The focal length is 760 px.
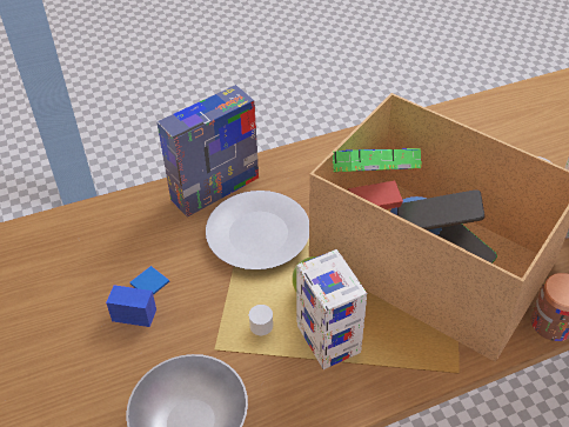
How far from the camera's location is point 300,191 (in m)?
1.519

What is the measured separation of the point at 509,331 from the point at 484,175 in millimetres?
293

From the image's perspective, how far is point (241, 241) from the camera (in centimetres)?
142.4

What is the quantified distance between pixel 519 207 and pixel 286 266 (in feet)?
1.433

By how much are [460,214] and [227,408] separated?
49.2cm

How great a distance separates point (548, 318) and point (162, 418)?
0.639 metres

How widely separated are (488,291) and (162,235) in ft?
2.046

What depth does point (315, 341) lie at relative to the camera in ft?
4.027

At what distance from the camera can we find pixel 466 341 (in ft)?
4.130

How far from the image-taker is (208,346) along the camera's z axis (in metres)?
1.282

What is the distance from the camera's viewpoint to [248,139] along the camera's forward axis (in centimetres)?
145.0

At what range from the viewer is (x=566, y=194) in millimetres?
1263

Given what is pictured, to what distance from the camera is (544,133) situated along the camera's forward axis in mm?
1624

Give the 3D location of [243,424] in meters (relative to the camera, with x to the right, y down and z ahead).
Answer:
(-0.062, 0.324, 1.187)

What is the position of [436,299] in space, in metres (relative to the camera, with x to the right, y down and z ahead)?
(0.250, 0.141, 1.236)

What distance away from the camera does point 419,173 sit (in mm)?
1456

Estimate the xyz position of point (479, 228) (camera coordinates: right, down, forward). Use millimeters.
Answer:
(374, 30, 1436)

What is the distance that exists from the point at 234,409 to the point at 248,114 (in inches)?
21.04
